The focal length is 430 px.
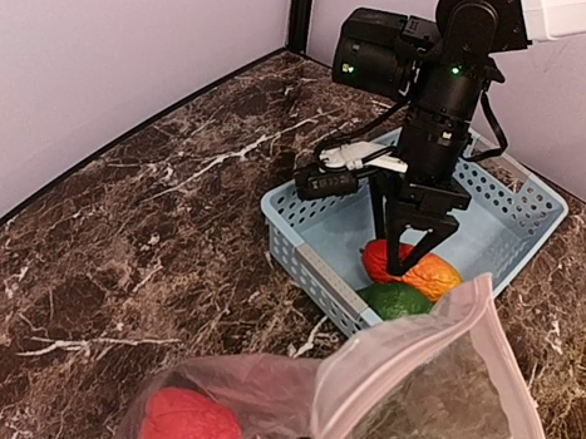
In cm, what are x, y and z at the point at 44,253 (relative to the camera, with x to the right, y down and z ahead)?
(-28.2, 3.8, 43.2)

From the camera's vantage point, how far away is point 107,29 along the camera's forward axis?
18.94 inches

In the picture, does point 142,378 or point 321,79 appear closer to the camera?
point 142,378

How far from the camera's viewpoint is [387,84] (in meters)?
0.337

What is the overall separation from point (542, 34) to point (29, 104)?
53.3 centimetres

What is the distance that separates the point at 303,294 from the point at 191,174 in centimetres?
21.4

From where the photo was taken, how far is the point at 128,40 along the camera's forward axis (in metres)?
0.519

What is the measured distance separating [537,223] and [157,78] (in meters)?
0.558

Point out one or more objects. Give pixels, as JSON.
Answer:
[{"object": "crinkly clear plastic bag", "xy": [458, 412]}, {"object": "pinkish-white zipper strip", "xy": [389, 348]}]

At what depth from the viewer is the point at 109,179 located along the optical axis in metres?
0.513

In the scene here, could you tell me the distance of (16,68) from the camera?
0.405 m

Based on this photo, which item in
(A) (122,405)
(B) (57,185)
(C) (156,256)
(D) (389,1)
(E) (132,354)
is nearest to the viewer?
(A) (122,405)

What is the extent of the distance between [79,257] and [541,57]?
689 mm

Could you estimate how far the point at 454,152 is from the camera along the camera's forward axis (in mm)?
343

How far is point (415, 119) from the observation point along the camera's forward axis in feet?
1.125

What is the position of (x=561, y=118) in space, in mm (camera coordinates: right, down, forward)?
(426, -163, 581)

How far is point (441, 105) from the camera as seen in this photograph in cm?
32.5

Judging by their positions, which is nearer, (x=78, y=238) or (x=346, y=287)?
(x=346, y=287)
